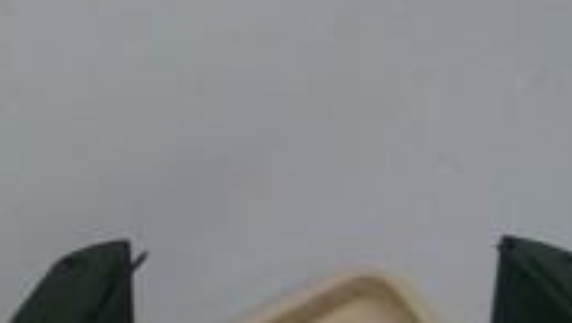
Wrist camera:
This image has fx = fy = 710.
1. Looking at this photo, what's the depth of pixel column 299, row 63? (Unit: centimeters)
24.3cm
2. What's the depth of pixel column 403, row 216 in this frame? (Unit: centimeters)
19.9cm
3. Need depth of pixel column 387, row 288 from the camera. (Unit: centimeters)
18.2cm
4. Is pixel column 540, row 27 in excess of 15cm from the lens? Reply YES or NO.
YES
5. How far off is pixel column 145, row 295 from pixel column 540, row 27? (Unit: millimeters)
163mm
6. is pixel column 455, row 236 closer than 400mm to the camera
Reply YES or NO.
YES
